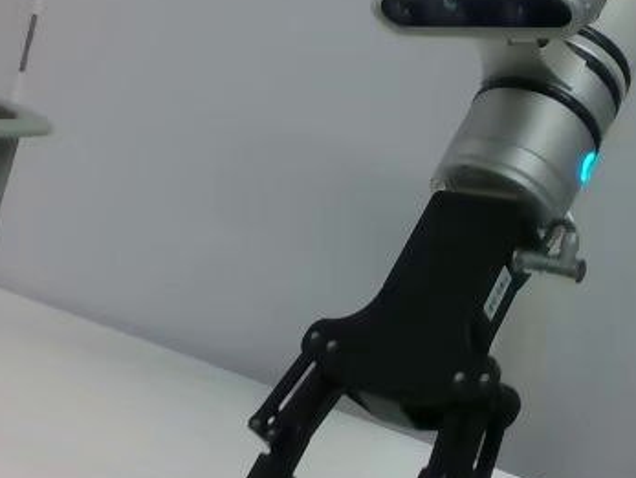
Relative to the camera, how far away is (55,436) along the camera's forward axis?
0.595 metres

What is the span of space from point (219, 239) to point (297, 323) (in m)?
0.085

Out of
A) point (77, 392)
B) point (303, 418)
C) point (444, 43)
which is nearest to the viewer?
point (303, 418)

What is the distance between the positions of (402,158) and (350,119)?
0.046 meters

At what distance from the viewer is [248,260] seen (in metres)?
0.817

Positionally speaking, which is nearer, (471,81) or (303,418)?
(303,418)

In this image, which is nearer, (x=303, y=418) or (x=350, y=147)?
(x=303, y=418)

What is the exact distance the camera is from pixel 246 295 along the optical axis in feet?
2.690

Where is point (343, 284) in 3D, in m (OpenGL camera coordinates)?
(0.019, -0.033, -0.809)

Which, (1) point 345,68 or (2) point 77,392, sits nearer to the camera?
(2) point 77,392

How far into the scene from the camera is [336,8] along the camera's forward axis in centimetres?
78.9

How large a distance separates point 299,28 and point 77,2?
0.164m

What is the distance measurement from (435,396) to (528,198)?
8.4 cm

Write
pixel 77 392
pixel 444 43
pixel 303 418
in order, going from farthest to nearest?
1. pixel 444 43
2. pixel 77 392
3. pixel 303 418

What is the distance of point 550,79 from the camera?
1.388ft

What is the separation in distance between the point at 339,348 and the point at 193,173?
435 mm

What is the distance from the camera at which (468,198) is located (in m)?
0.418

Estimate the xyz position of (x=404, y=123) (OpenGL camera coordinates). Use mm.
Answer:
(61, 82, -792)

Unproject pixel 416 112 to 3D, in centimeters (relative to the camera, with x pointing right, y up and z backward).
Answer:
(7.0, 8.9, -79.0)

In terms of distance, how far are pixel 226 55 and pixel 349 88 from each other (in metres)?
0.092

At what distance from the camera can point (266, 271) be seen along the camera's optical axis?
0.816m

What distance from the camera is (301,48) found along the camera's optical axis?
2.610 ft

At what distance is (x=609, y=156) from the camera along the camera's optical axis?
781 millimetres
